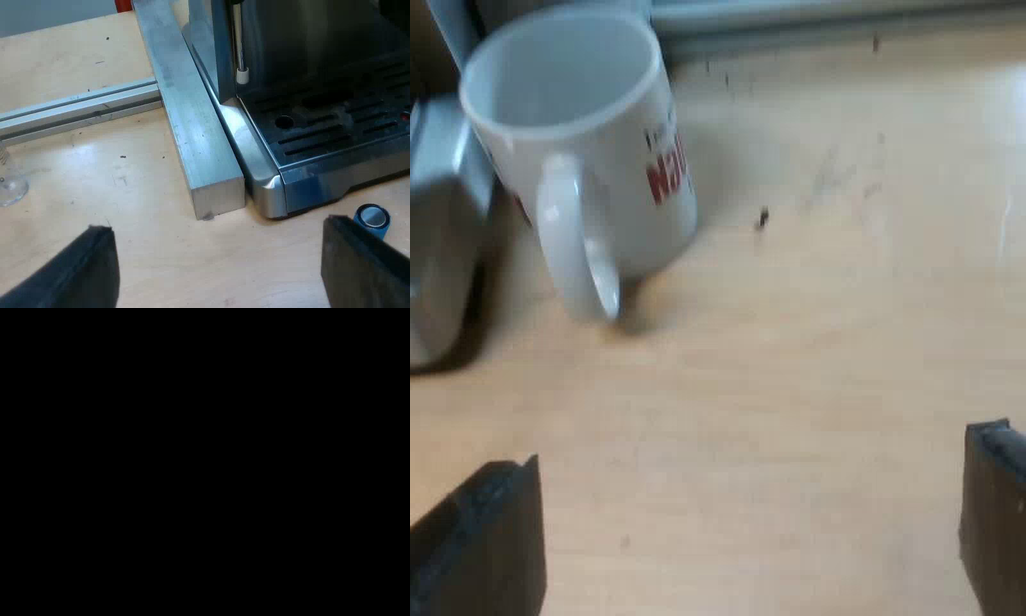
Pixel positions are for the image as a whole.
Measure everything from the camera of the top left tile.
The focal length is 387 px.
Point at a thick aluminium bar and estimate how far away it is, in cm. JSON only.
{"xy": [186, 122], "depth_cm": 40.7}
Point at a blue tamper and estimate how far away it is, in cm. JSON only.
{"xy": [372, 219], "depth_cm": 29.1}
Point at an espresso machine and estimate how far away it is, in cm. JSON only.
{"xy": [307, 128], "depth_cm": 37.7}
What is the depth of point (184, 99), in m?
0.431
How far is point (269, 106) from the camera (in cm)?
40.3
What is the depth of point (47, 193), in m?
0.426
